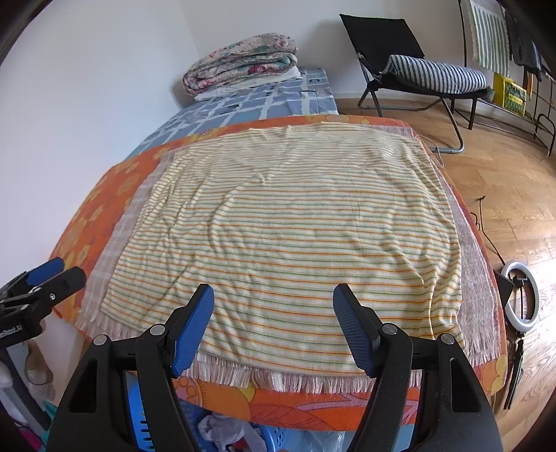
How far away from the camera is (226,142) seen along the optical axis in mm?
471

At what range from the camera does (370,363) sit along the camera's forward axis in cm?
6.0

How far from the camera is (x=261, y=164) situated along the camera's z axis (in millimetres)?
376

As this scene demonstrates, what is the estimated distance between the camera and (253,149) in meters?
0.423

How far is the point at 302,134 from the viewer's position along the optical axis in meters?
0.427

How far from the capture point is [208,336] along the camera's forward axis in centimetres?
20.3

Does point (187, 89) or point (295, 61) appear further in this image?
point (187, 89)

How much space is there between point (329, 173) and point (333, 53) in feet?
5.124

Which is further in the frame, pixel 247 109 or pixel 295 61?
pixel 295 61

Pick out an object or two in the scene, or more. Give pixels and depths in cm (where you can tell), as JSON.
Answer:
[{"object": "yellow striped blanket", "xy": [288, 223], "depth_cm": 27.8}, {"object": "blue basket", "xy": [142, 424]}, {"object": "ring light", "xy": [521, 291]}]

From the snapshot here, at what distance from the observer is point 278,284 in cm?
22.5

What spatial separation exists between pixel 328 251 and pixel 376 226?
0.238 feet

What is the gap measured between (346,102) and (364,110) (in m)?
0.219

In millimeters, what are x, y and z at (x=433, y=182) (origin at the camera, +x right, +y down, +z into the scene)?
(264, -80, 274)

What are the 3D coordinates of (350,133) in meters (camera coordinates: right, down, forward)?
(0.163, -0.205, 0.397)

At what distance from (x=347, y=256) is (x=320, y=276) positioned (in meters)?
0.039

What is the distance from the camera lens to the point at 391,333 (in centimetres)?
6.7

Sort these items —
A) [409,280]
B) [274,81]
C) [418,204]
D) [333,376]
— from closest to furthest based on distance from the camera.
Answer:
1. [333,376]
2. [409,280]
3. [418,204]
4. [274,81]
